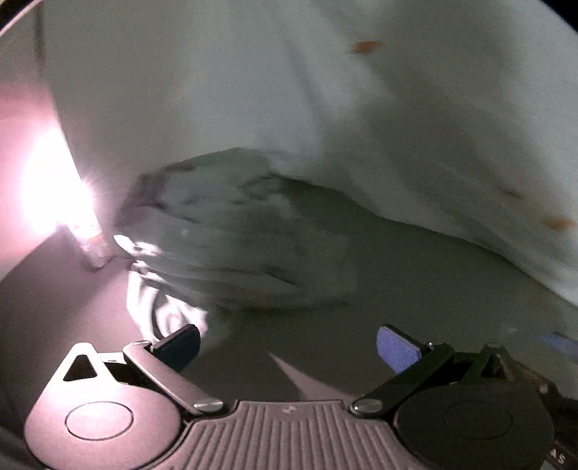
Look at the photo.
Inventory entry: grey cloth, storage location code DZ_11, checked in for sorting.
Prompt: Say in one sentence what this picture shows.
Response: A crumpled grey cloth lies on a smooth grey surface in front of a draped white sheet, with the dark jaws of a gripper at the bottom of the view.

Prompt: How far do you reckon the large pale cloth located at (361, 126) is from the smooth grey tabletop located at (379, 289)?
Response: Around 29.6 centimeters

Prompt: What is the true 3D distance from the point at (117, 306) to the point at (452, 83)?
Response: Around 64.3 centimeters

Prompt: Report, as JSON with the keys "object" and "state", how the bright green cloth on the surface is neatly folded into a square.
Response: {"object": "grey cloth, not bright green", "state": "crumpled in a loose heap, not neatly folded into a square"}

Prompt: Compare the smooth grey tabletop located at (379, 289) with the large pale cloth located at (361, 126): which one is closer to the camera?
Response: The smooth grey tabletop

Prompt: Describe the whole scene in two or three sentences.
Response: A dark gripper with two jaws reaches in from the bottom edge over a smooth grey surface. Beyond it lies a crumpled grey cloth with a paler, striped-looking part beneath it, and a pale sheet with a few orange-brown marks hangs behind. A bright pinkish light glares at the left side.

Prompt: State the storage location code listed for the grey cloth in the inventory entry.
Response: The storage location code listed for the grey cloth is DZ_11.

